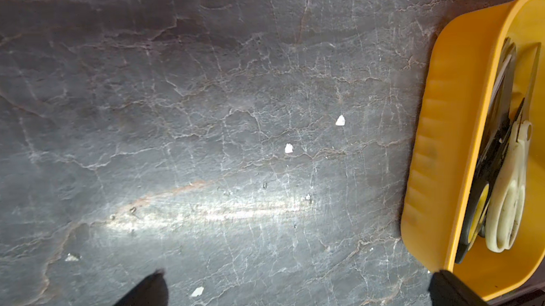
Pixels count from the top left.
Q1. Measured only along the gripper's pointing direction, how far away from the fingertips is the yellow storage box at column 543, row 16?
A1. 18.6 cm from the fingertips.

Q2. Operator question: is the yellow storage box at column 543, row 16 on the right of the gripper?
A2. Yes.

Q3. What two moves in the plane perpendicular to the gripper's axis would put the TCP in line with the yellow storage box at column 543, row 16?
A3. Move 20.9 cm right and 6.4 cm up.

